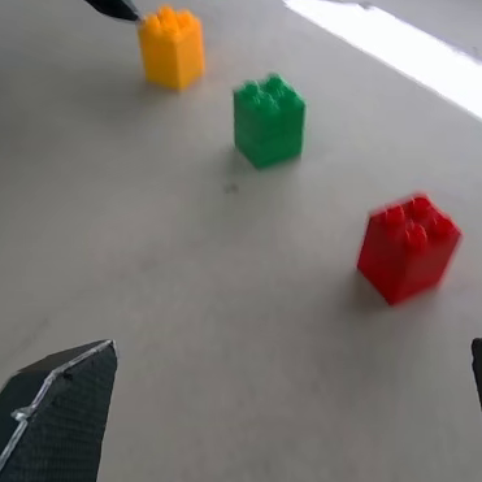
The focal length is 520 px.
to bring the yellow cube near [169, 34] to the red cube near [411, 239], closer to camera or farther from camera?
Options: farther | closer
closer
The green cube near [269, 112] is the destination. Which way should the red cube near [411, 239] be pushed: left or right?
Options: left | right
left
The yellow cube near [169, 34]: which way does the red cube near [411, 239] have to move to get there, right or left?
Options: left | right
left
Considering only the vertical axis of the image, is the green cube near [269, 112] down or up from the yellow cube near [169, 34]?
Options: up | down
down
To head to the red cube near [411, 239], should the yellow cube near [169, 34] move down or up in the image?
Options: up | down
down
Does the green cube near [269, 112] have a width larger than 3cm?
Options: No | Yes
Yes
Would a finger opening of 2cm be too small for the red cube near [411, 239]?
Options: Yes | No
Yes
